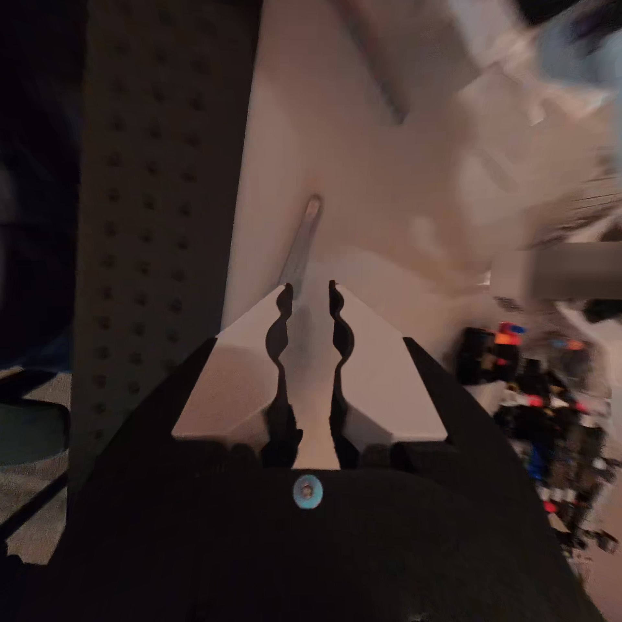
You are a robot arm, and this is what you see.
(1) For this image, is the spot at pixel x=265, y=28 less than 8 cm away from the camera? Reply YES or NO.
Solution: NO
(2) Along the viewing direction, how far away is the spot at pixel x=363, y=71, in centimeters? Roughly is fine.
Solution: 18
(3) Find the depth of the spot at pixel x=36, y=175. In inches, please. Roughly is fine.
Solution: 8
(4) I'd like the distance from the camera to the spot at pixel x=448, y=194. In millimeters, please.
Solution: 191
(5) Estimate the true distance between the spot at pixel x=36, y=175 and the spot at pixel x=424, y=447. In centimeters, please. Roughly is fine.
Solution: 32
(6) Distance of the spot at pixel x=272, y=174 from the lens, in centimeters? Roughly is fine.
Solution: 19
